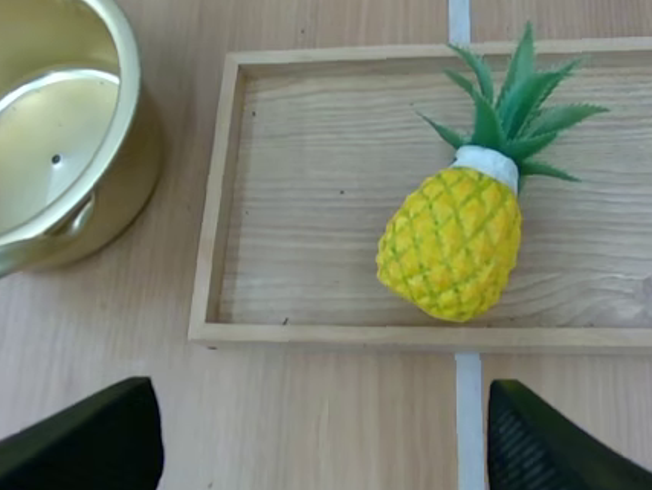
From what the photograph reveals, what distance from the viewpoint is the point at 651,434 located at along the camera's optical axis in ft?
0.829

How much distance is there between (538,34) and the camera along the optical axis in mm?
326

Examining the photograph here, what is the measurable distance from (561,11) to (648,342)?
19.7 centimetres

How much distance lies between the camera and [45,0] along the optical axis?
12.60 inches

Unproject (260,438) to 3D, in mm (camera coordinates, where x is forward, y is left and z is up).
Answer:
(291, 31, -94)

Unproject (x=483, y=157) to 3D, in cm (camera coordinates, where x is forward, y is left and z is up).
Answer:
(24.6, -6.7, 3.7)

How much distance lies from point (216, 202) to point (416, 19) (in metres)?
0.160

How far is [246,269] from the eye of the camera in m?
0.310

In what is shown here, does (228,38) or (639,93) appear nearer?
(639,93)

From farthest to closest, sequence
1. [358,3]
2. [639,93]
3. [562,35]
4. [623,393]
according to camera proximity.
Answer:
[358,3], [562,35], [639,93], [623,393]

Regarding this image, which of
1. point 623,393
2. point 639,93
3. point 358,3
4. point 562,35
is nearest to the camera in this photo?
point 623,393

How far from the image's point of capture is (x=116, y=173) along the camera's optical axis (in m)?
0.297

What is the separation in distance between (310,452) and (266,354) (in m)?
0.053

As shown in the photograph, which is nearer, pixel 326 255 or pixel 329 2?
pixel 326 255

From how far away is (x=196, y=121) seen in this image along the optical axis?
355 mm

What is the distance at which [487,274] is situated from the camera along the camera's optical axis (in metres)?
0.233

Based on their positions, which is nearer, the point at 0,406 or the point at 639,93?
the point at 639,93

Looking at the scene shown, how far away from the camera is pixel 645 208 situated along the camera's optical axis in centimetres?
27.5

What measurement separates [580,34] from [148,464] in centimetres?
31.4

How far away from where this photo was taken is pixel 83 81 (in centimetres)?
35.6

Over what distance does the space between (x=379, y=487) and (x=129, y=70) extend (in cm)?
22.5

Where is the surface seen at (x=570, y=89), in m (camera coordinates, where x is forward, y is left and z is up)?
(0.302, -0.130, 0.083)

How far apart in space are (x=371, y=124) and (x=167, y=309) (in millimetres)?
147
